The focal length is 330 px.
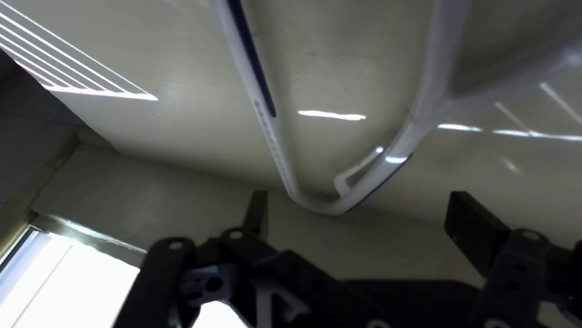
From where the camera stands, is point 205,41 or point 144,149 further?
point 144,149

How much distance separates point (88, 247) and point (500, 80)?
0.334m

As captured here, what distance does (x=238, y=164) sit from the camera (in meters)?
0.255

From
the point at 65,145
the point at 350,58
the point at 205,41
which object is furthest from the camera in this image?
the point at 65,145

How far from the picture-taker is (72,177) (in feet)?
1.172

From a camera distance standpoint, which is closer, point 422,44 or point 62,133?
point 422,44

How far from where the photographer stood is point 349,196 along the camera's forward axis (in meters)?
0.208

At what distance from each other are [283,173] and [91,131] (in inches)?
10.99

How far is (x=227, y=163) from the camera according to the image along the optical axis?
0.264 meters

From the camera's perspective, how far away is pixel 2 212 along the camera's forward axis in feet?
1.129

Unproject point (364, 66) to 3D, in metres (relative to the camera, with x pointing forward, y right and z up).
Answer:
(0.134, 0.029, 0.040)

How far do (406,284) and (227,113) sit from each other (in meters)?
0.147

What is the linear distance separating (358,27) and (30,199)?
39.1cm

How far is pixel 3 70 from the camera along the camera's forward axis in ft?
1.760

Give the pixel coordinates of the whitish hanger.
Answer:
[273, 141]

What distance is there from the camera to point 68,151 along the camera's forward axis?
1.255 ft

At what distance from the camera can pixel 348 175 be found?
0.201 meters

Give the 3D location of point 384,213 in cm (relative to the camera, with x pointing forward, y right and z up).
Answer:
(23.4, 6.4, -3.4)
